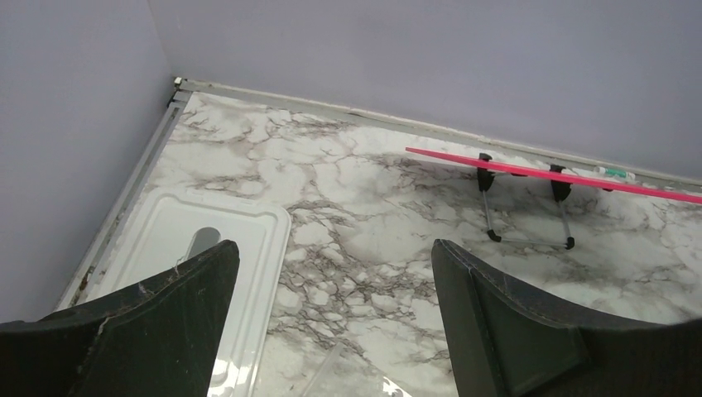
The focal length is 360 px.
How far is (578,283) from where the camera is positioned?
578 millimetres

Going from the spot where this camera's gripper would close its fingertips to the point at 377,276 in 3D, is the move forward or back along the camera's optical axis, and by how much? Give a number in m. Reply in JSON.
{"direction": "forward", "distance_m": 0.377}

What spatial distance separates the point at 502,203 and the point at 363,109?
313 millimetres

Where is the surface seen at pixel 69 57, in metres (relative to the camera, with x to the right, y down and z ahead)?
(-0.340, -0.173, 0.423)

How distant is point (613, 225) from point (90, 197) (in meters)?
0.868

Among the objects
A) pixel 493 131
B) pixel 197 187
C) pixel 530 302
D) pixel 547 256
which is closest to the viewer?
pixel 530 302

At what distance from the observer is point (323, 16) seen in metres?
0.554

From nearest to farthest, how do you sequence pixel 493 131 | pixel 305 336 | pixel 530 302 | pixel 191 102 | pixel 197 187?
pixel 530 302 → pixel 305 336 → pixel 197 187 → pixel 191 102 → pixel 493 131

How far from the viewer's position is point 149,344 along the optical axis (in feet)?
0.269

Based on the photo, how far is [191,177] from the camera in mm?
561

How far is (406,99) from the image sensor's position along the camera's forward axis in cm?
67.4

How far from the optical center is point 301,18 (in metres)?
0.561

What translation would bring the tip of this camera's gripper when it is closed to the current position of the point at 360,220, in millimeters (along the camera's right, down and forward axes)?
(17, 9, 423)

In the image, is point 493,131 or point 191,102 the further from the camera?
point 493,131

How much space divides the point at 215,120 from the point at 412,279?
0.431m

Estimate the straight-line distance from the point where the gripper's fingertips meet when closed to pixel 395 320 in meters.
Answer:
0.381

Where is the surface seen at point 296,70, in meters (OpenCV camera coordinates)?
(-0.104, -0.238, 0.645)

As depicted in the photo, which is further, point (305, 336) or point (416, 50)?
point (416, 50)

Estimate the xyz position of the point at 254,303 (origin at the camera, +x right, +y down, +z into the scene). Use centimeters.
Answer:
(-12.9, 13.0, 46.1)

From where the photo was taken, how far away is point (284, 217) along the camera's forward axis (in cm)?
53.8

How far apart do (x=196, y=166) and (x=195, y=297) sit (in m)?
0.518

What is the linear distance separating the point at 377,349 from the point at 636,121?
62.7 centimetres

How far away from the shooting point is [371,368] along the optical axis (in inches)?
18.07

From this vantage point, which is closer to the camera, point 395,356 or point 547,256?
point 395,356

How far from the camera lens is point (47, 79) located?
0.399 m

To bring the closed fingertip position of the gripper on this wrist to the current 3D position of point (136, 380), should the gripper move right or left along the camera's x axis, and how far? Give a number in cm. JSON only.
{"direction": "left", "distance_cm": 4.0}

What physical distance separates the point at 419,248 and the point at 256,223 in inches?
9.90
